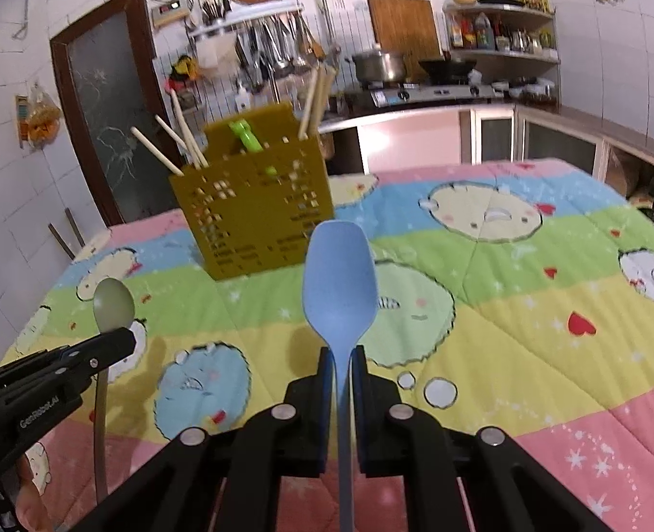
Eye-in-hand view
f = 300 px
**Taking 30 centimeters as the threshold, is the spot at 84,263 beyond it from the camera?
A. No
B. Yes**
B

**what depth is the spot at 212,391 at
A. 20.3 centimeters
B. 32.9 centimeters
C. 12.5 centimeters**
A

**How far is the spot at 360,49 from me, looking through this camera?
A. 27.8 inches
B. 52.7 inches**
B

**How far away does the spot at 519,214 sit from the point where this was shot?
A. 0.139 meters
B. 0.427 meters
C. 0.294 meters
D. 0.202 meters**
C

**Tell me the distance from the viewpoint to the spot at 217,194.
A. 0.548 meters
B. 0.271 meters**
B

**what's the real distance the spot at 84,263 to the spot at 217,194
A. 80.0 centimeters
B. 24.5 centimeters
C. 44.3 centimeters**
C

